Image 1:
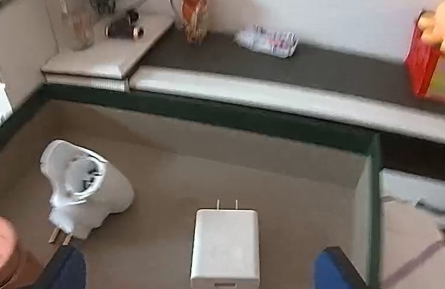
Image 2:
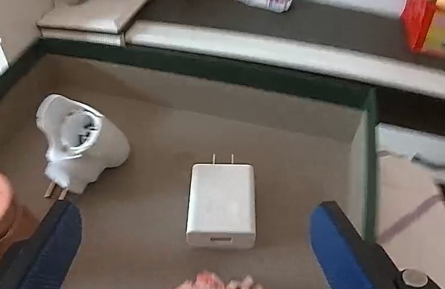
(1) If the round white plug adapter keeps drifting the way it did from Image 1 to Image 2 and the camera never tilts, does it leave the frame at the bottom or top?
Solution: Top.
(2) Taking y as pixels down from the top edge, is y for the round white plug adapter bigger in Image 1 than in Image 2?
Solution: Yes.
